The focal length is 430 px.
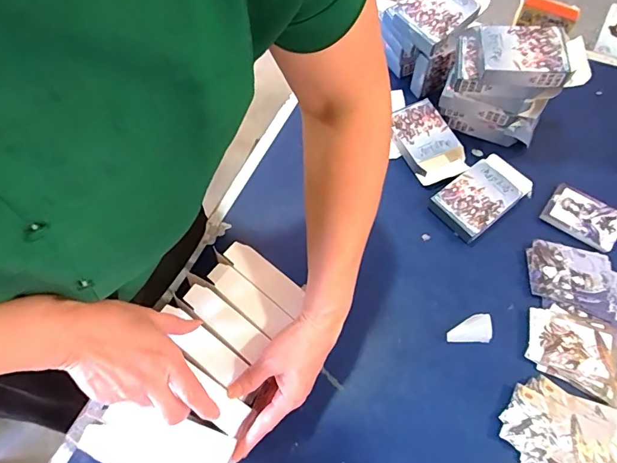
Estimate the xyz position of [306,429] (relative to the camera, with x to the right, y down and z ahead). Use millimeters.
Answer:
(-2, 225, 492)

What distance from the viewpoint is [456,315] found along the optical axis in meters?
0.533

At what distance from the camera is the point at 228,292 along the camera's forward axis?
0.493 metres

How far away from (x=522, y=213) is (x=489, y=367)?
22.6 cm

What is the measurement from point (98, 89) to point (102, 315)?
8.75 inches

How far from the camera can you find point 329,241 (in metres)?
0.403

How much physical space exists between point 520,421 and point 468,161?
355 millimetres

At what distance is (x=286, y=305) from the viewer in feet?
1.566

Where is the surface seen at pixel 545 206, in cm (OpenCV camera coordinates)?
(33.4, -3.6, 60.4)

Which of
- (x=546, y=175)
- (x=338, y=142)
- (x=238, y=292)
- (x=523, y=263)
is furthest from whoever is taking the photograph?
(x=546, y=175)

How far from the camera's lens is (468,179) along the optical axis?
59.7cm

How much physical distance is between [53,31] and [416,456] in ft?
1.629

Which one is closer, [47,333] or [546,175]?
[47,333]

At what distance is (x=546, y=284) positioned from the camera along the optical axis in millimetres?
542

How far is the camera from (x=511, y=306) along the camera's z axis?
540 millimetres

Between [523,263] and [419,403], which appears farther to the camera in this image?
[523,263]

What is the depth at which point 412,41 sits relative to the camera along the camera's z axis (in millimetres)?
634

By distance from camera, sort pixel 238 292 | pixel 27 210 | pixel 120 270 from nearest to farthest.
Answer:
pixel 27 210 < pixel 120 270 < pixel 238 292

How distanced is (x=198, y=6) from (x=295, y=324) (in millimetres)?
294

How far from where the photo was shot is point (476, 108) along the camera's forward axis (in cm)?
60.8

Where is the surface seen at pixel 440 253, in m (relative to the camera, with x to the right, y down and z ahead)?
(0.178, 0.030, 0.581)

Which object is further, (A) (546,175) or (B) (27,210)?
(A) (546,175)

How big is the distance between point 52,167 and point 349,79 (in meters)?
0.205
